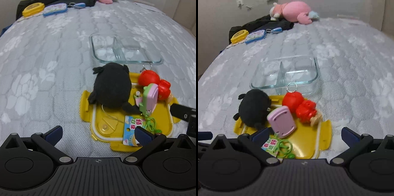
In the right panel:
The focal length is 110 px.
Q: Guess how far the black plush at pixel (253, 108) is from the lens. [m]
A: 0.219m
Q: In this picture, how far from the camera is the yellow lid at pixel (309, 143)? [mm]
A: 220mm
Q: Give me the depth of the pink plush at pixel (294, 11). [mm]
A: 726mm
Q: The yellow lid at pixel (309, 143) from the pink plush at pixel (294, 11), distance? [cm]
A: 99.7cm
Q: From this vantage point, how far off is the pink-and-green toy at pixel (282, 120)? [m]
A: 0.208m
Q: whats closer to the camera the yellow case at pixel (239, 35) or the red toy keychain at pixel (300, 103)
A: the red toy keychain
